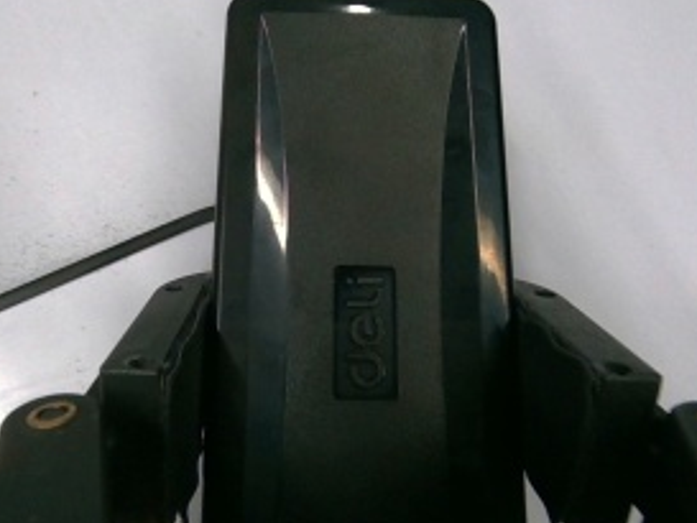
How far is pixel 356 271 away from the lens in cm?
8.1

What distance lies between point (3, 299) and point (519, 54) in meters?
0.138

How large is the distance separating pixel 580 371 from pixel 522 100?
9.8 centimetres

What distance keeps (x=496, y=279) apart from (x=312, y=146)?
34 mm

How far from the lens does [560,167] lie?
0.145 m

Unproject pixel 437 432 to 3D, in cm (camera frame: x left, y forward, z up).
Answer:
(-1.2, 7.8, -2.4)

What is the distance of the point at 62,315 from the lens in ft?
0.360

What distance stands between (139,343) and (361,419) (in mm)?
32

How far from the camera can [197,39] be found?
13.4cm

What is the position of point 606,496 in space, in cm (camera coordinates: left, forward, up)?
(-3.0, 6.8, -2.8)

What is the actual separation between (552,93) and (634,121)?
23 millimetres

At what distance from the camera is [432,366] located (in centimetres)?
8.0

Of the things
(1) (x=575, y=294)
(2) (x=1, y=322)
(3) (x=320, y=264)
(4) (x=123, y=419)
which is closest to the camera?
(4) (x=123, y=419)

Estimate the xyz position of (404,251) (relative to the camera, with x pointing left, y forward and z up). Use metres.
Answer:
(-0.008, 0.083, 0.001)

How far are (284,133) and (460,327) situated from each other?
1.53 inches

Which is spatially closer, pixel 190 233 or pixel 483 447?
pixel 483 447

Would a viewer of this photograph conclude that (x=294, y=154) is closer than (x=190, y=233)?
Yes

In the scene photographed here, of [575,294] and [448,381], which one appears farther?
[575,294]

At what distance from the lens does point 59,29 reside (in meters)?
0.127

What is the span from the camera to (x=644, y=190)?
14.8cm

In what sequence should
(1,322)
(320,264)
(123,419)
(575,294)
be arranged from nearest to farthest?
(123,419)
(320,264)
(1,322)
(575,294)

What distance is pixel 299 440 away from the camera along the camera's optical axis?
0.076 metres

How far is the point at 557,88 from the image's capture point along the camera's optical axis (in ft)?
0.493
